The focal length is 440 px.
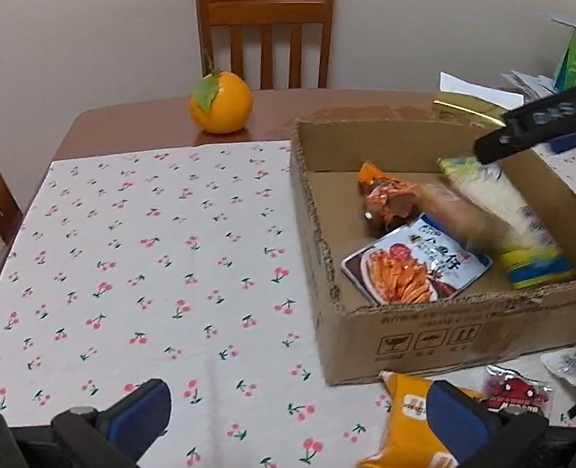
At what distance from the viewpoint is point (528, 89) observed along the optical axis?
1133mm

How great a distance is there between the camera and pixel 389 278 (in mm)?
318

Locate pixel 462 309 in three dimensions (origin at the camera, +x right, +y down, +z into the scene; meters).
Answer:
(0.102, 0.042, 0.238)

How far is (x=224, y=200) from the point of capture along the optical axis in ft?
1.419

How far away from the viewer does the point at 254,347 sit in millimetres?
302

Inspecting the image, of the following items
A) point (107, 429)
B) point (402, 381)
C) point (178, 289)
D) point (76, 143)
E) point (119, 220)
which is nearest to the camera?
point (107, 429)

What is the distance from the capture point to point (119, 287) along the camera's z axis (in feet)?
1.124

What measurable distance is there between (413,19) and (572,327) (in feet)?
3.980

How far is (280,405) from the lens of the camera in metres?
0.267

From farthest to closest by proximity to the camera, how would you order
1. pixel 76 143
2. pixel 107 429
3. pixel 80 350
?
pixel 76 143 → pixel 80 350 → pixel 107 429

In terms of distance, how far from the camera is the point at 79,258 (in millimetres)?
368

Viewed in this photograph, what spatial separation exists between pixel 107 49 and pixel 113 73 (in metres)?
0.080

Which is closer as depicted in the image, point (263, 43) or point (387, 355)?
point (387, 355)

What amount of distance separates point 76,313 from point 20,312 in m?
0.055

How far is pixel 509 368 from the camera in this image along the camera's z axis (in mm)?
287

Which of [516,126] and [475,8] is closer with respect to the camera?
[516,126]

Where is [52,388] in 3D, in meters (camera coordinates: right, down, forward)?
(-0.170, 0.106, 0.265)

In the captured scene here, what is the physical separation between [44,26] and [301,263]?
1.196m

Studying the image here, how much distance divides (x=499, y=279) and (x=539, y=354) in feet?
0.244

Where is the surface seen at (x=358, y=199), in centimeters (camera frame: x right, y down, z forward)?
(6.8, -3.4, 42.1)

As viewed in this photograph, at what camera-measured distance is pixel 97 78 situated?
3.931 ft

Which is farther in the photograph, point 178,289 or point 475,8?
point 475,8

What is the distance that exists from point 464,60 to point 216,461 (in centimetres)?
145.6
